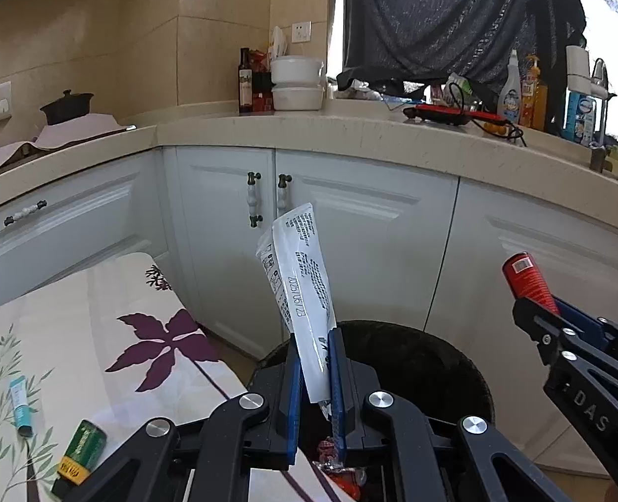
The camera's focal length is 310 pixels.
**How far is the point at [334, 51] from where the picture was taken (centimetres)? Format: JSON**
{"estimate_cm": 97.2}

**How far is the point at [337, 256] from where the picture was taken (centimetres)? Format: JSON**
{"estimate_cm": 58.0}

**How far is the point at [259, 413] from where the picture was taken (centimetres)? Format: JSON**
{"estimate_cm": 6.9}

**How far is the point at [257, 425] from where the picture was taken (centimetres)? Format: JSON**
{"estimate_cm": 6.9}

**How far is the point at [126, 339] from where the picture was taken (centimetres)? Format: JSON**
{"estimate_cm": 25.8}

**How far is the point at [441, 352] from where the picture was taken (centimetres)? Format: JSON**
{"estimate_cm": 34.6}

